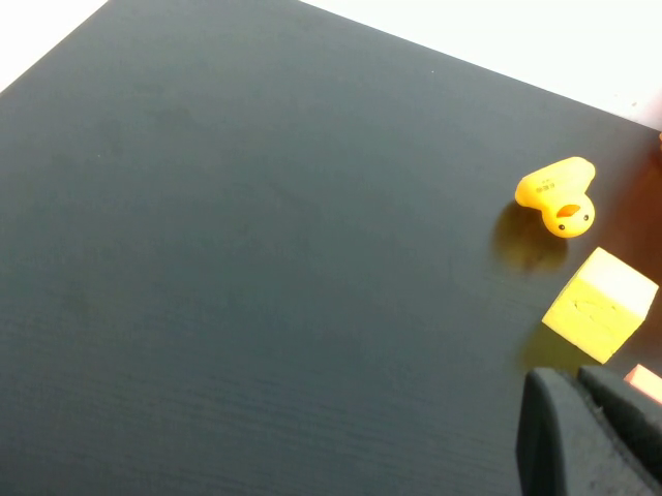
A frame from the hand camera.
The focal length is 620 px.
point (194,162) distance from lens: 34.7 cm
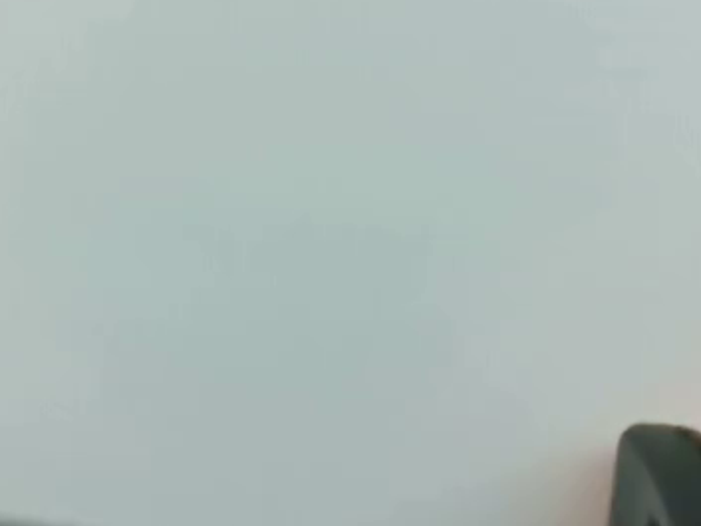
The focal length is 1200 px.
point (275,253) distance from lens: 61.5 cm
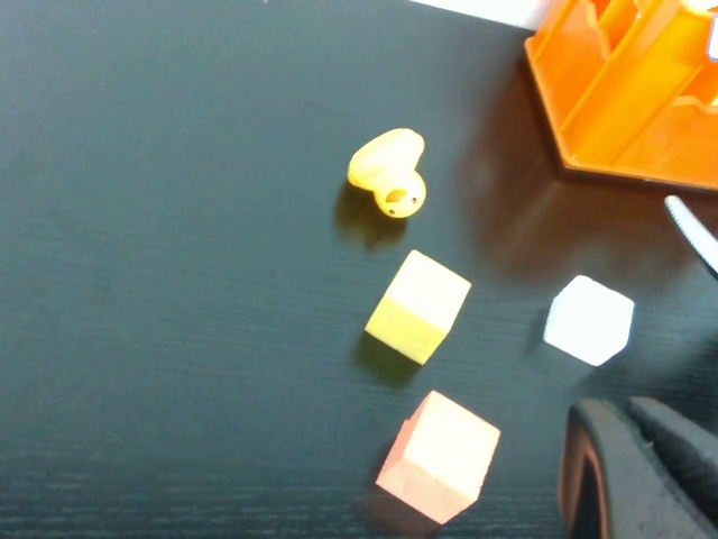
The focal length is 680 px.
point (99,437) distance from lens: 29.4 cm
